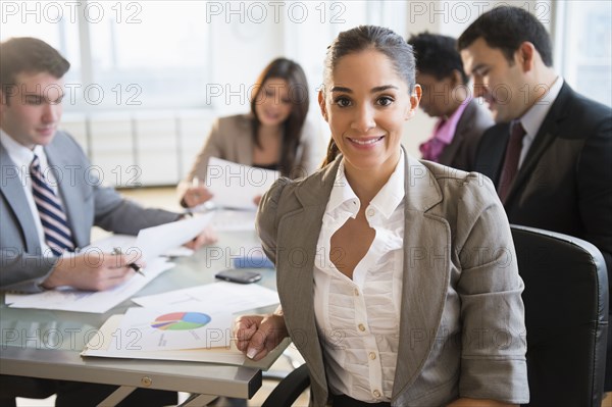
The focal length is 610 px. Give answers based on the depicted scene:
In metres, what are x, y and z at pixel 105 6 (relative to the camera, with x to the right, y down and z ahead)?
(-1.99, -1.96, 6.05)

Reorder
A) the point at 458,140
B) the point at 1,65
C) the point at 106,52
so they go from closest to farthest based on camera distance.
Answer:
the point at 1,65 < the point at 458,140 < the point at 106,52

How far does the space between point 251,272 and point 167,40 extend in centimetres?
542

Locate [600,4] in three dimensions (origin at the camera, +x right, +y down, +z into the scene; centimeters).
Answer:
(125, -85, 259)

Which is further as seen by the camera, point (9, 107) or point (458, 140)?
point (458, 140)

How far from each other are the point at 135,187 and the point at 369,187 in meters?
5.77

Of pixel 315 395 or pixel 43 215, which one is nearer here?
pixel 315 395

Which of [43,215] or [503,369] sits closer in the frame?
[503,369]

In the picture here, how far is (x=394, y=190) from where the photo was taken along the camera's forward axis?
1.27m

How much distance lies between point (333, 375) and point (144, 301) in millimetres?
593

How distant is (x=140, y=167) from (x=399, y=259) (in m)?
5.87

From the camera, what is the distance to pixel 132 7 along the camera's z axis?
19.6ft

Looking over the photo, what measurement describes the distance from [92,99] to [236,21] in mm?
1825

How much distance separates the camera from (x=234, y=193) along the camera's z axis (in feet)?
8.39

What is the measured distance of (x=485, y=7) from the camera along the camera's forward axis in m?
3.14

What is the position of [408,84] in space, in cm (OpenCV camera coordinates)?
(22, -25, 130)

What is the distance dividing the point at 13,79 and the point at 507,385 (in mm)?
1685

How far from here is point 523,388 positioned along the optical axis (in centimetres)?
116

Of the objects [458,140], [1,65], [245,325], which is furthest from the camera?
[458,140]

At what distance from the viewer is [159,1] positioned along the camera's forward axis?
6402 mm

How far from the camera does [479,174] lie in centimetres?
124

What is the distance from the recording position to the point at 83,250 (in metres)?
2.03

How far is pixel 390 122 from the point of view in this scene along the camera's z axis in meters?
1.25
